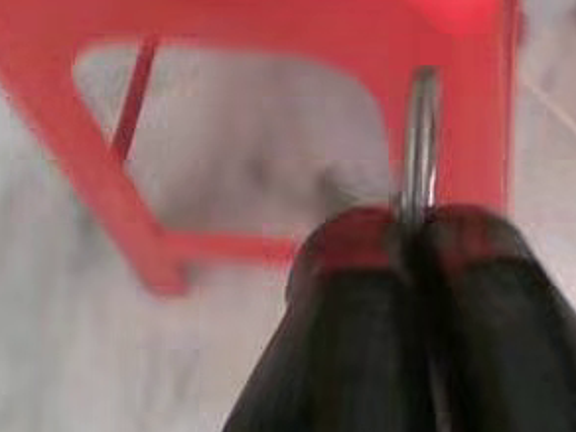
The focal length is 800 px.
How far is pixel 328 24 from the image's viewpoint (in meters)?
0.306

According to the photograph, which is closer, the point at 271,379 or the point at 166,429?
the point at 271,379

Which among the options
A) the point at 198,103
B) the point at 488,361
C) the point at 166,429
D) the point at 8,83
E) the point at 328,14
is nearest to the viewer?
the point at 488,361

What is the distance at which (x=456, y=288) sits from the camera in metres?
0.071

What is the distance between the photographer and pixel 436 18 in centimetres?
29.8

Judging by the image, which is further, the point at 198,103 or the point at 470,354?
the point at 198,103

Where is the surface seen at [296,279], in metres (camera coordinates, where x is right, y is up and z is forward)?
(0.001, -0.006, 0.076)

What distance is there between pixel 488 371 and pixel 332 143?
0.715m

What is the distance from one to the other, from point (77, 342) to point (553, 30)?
1.785 feet

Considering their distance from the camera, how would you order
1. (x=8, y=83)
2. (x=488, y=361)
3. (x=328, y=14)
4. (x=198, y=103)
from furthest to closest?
1. (x=198, y=103)
2. (x=8, y=83)
3. (x=328, y=14)
4. (x=488, y=361)

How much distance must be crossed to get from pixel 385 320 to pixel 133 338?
2.277ft

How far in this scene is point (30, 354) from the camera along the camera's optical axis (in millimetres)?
751

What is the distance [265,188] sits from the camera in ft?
2.531

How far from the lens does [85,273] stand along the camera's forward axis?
0.769 m

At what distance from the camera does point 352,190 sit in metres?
0.751

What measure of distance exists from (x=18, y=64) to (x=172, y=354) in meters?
0.396

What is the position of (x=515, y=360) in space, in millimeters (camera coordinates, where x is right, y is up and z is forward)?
(18, -11, 62)

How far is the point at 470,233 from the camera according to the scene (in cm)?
7.8

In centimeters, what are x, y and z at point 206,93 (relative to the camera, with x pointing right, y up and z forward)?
(-8.1, 12.4, 82.1)

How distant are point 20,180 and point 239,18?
563 millimetres

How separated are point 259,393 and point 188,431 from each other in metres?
0.659

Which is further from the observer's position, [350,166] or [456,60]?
[350,166]

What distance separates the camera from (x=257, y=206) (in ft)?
2.516
